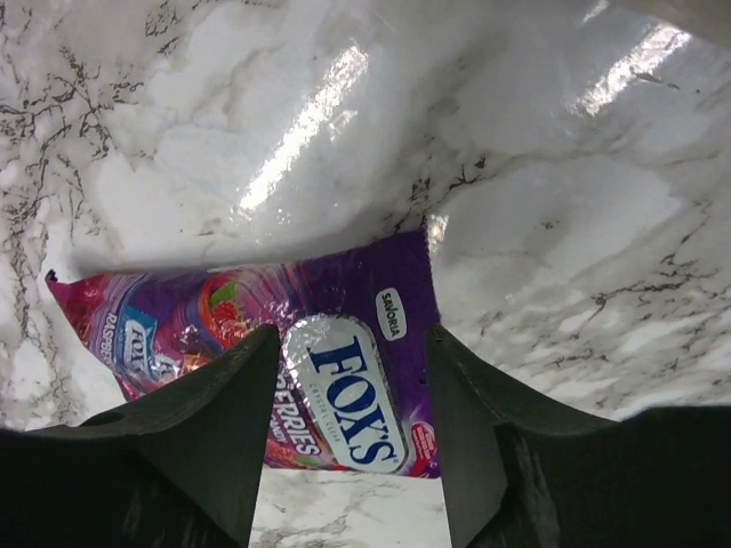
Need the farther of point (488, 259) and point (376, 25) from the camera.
point (488, 259)
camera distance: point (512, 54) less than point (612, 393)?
yes
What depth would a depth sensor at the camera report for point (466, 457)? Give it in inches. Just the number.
3.5
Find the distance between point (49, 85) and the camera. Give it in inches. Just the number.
6.2
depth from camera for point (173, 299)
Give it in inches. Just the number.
7.0
